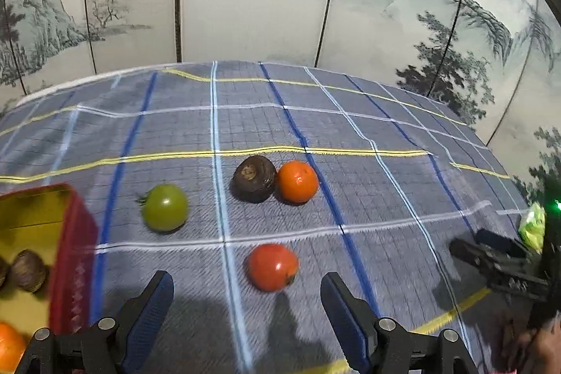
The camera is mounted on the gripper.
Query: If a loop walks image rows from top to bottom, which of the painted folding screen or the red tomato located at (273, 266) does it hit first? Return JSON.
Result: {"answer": "the painted folding screen"}
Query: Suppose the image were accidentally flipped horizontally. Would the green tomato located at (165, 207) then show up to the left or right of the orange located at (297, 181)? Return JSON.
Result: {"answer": "right"}
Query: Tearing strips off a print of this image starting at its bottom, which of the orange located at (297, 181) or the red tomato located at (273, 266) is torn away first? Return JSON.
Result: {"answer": "the red tomato"}
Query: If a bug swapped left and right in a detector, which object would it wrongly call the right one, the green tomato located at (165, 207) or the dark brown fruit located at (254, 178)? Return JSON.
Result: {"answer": "the green tomato"}
